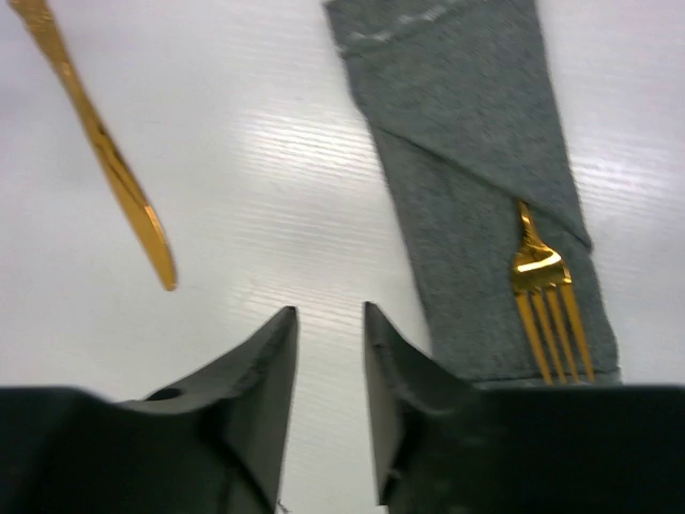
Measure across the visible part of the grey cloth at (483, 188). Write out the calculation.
Actual size ≈ 8.3 cm
Opposite edges: (396, 209), (568, 168)
Size in pixels = √((568 − 396)² + (209 − 168)²) = 177 px
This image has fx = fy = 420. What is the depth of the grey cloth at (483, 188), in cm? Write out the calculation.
Depth = focal length × actual size / size in pixels = 420 × 8.3 / 177 = 19.7 cm
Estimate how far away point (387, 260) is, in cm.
24.4
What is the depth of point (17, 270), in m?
0.31
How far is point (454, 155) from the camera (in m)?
0.20
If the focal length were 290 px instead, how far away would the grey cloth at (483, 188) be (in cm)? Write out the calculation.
Depth = focal length × actual size / size in pixels = 290 × 8.3 / 177 = 13.6 cm
